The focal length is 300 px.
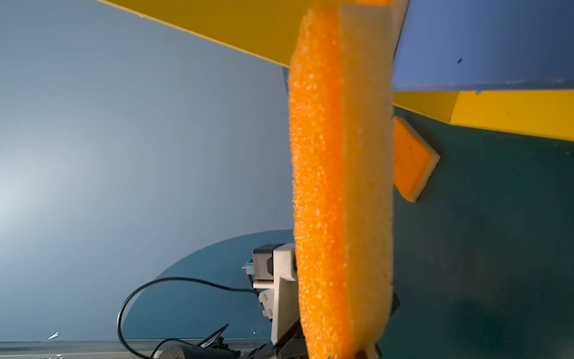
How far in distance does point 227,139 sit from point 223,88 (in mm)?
89

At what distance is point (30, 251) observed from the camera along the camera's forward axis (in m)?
0.66

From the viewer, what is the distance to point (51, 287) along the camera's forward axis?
69.6 cm

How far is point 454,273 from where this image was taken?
31.0 cm

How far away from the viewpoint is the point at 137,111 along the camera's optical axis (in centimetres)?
59.6

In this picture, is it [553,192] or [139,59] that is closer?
[553,192]

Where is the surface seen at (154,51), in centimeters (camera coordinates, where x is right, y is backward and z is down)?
(-21.5, -56.5, -19.9)

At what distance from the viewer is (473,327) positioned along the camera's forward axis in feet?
0.90

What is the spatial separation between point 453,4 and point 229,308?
768mm

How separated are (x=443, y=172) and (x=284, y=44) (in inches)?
9.21

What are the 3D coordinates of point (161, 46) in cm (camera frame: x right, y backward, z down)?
(-20.3, -56.4, -20.6)

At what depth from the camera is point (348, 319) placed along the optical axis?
3.23 inches

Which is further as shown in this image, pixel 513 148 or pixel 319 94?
pixel 513 148

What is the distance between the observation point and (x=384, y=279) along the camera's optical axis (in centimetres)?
8.4

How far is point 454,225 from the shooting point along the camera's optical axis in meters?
0.32

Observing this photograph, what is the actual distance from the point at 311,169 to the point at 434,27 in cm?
16.9

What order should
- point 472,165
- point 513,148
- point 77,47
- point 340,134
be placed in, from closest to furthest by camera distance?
1. point 340,134
2. point 513,148
3. point 472,165
4. point 77,47

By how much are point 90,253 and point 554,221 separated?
2.523 feet

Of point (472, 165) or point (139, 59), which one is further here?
point (139, 59)

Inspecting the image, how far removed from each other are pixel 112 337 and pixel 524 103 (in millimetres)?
893

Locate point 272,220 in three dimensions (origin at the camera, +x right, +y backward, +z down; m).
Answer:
(-0.028, -0.717, 0.089)

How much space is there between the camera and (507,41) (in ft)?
0.45

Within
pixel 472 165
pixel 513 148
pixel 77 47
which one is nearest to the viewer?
pixel 513 148
